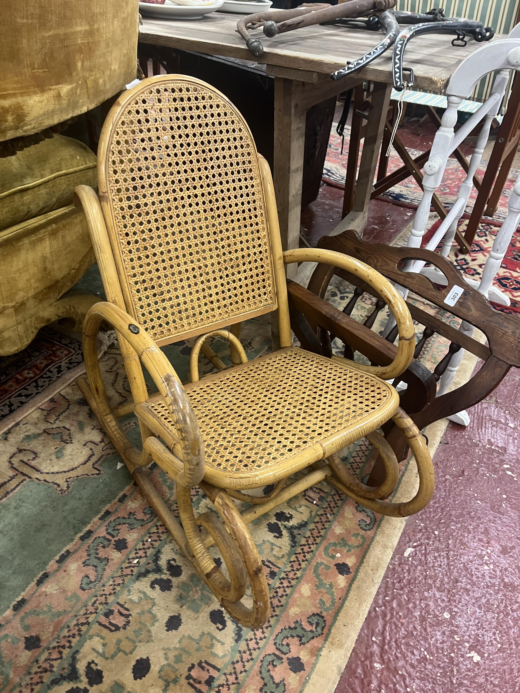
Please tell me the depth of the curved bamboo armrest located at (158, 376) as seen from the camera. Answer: About 122 centimeters.
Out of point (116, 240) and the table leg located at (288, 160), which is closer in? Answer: Point (116, 240).
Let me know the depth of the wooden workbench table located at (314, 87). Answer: About 180 centimeters.
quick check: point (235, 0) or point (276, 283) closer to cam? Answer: Point (276, 283).
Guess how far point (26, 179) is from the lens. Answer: About 169 centimeters.
